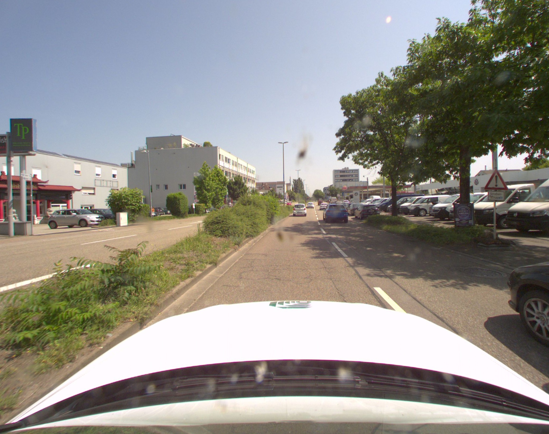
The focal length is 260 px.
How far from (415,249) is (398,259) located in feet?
6.81

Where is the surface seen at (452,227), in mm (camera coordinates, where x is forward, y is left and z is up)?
(9915, -7097, -431)

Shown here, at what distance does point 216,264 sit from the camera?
21.7 ft

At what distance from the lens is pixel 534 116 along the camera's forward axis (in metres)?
5.86

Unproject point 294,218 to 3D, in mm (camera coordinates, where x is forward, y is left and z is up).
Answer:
(27830, -2279, -145)

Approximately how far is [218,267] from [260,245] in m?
3.53

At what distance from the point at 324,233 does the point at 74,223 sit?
62.8ft

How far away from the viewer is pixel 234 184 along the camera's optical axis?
55.0 m

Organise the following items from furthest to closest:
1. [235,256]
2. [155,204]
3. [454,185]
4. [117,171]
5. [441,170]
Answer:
[155,204] → [117,171] → [454,185] → [441,170] → [235,256]

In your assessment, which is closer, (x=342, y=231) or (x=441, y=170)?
(x=441, y=170)

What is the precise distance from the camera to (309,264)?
22.0 feet

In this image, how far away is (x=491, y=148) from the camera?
309 inches

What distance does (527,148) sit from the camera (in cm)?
838

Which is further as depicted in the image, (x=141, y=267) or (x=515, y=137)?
(x=515, y=137)

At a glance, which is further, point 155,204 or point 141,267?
point 155,204

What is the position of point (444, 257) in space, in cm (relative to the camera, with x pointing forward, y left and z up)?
(740, -503, -117)

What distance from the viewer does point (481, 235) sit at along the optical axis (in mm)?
9248

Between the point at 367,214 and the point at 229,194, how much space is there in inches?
1434

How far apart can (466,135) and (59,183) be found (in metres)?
46.5

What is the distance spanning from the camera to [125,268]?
3962 mm

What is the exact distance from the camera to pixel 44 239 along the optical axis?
42.4 ft

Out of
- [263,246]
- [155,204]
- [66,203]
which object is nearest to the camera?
[263,246]

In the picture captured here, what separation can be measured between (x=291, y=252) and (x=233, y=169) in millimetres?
62908
